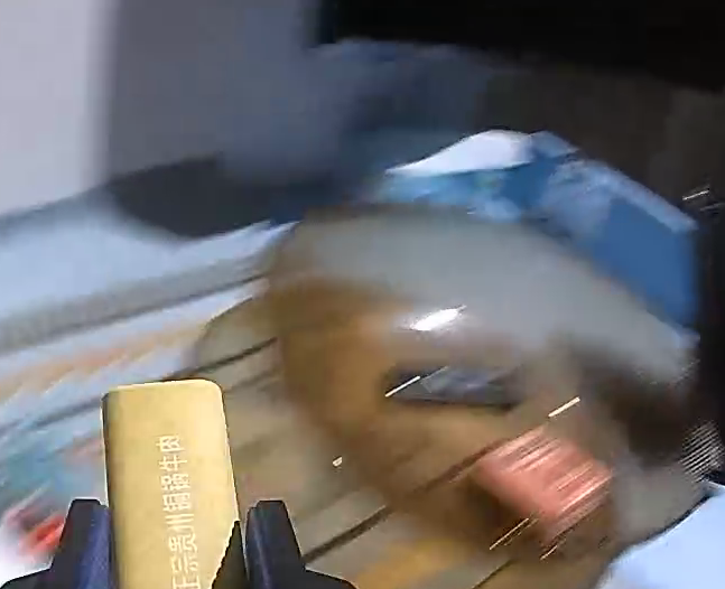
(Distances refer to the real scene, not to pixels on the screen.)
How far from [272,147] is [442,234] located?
0.18 meters

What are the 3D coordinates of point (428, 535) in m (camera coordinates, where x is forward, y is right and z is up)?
(0.327, 0.037, -0.117)

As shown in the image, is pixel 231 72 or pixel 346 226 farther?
pixel 231 72

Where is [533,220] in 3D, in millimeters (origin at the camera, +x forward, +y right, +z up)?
(696, 180, 77)

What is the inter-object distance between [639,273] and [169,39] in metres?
0.46

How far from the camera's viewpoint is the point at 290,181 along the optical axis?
23.33 inches

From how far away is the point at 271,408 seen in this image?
0.37 metres

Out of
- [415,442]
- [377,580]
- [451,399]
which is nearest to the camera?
[377,580]

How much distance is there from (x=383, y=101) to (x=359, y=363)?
1.029 feet

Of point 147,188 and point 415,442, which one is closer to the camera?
point 415,442

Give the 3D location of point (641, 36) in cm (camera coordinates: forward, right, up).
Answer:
(69.9, 33.1, 28.6)

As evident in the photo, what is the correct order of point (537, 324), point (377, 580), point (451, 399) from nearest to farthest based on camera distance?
point (377, 580) → point (451, 399) → point (537, 324)

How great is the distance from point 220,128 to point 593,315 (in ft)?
1.01

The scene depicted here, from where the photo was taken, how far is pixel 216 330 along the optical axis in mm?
412

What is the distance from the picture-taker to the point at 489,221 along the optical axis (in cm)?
47.1

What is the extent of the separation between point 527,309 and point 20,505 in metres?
0.35

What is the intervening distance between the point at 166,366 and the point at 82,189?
0.17m

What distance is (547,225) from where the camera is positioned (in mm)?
686

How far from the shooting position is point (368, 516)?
0.33 metres

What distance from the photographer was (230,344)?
0.40m

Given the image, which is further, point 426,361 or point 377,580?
point 426,361

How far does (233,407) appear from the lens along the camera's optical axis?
363 millimetres

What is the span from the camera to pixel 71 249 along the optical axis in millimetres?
434
